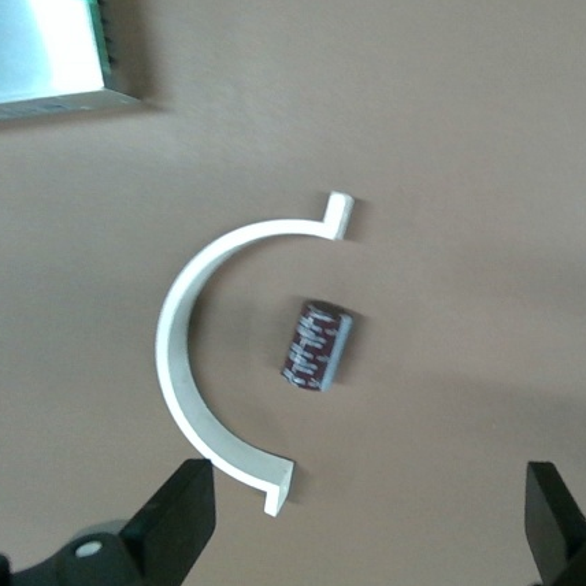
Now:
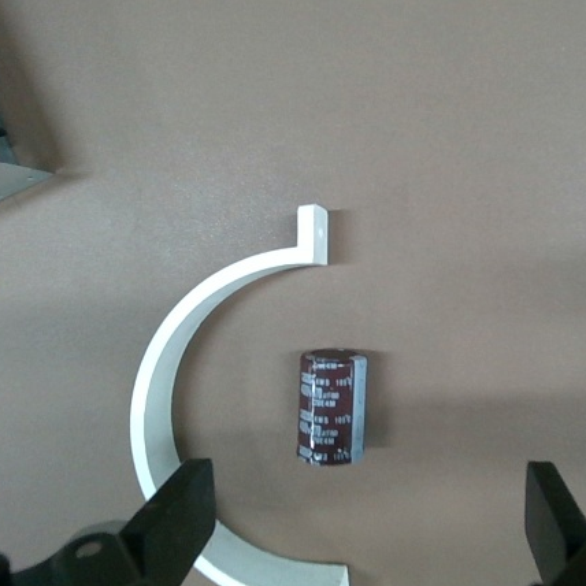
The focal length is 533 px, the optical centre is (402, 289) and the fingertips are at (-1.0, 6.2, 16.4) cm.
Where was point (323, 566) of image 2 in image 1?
[276, 457]
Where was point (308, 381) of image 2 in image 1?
[304, 323]
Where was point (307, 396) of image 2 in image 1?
[301, 334]
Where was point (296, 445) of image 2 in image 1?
[281, 366]
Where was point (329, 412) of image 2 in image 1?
[314, 351]
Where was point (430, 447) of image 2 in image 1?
[380, 395]
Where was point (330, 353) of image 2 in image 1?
[325, 307]
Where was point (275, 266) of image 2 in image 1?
[303, 232]
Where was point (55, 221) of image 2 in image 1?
[134, 139]
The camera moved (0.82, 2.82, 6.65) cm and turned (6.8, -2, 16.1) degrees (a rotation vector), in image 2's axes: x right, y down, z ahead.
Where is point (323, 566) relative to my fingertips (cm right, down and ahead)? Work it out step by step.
Same point in image 1: (276, 457)
Lens distortion: small
With the camera's turn undone = (276, 457) rotated by (-6.8, 2, -16.1) degrees = (352, 555)
Shift in x = 352 - 323 = 29 px
Pixels from centre = 352 - 402 = -50 px
Depth = (focal length * move right - pixels from centre * move ahead) / shift = (533 * 0.82 - (-50) * 6.65) / 29 = (437.06 - (-332.5)) / 29 = 769.56 / 29 = 26.5 cm
Right of the camera = (x - centre x) * depth / focal length = (323 - 402) * 26.5 / 533 = -3.9 cm
Down from the camera = (y - centre y) * depth / focal length = (566 - 289) * 26.5 / 533 = 13.8 cm
From the fingertips = (right, down, depth) - fingertips = (-3.9, 13.8, 26.5) - (-1.0, 6.2, 16.4) = (-2.9, 7.6, 10.1) cm
If I closed now, would that point be between the fingertips? no
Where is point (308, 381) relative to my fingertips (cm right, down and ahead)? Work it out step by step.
Same point in image 1: (304, 323)
Lens distortion: small
With the camera's turn undone = (304, 323) rotated by (-6.8, 2, -16.1) degrees = (344, 410)
Shift in x = 344 - 308 = 36 px
Pixels from centre = 344 - 402 = -58 px
Depth = (focal length * move right - pixels from centre * move ahead) / shift = (533 * 0.82 - (-58) * 6.65) / 36 = (437.06 - (-385.7)) / 36 = 822.76 / 36 = 22.9 cm
Right of the camera = (x - centre x) * depth / focal length = (308 - 402) * 22.9 / 533 = -4.0 cm
Down from the camera = (y - centre y) * depth / focal length = (381 - 289) * 22.9 / 533 = 4.0 cm
From the fingertips = (right, down, depth) - fingertips = (-4.0, 4.0, 22.9) - (-1.0, 6.2, 16.4) = (-3.0, -2.2, 6.5) cm
If I closed now, would that point be between the fingertips? no
